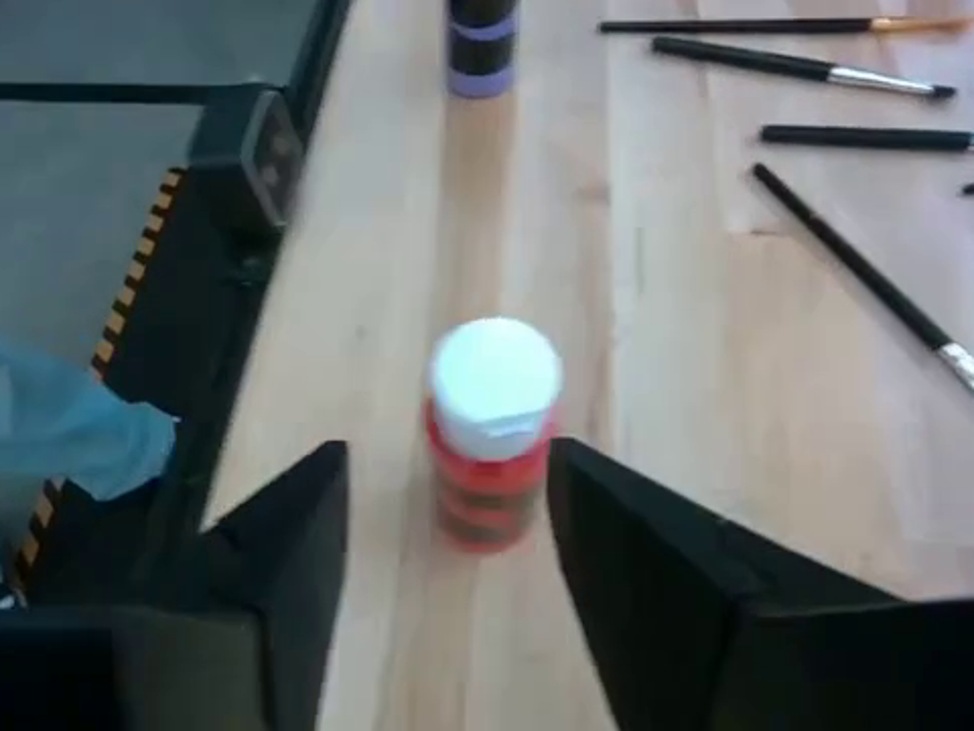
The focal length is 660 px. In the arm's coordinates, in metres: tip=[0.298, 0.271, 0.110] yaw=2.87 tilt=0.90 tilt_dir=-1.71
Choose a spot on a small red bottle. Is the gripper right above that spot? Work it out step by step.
Small red bottle: pixel (490, 439)
Going straight down, the gripper lands at: (495, 606)
Offset right in the picture: about 0.004 m
Offset up in the picture: about 0.019 m
Picture right, in the arm's axes = (cos(yaw), sin(yaw)) = (cos(2.87), sin(2.87)) = (-0.963, 0.268)
Picture up, in the arm's axes = (-sin(yaw), cos(yaw)) = (-0.268, -0.963)
Move = offset right * picture right + offset up * picture up = 0.004 * (-0.963, 0.268) + 0.019 * (-0.268, -0.963) = (-0.009, -0.017) m
New position = tip + move = (0.298, 0.271) + (-0.009, -0.017) = (0.289, 0.254) m
Distance to move = sqrt((-0.009)^2 + (-0.017)^2) = 0.019 m
Lined up (within 0.02 m)? 0.019 < 0.02, so yes
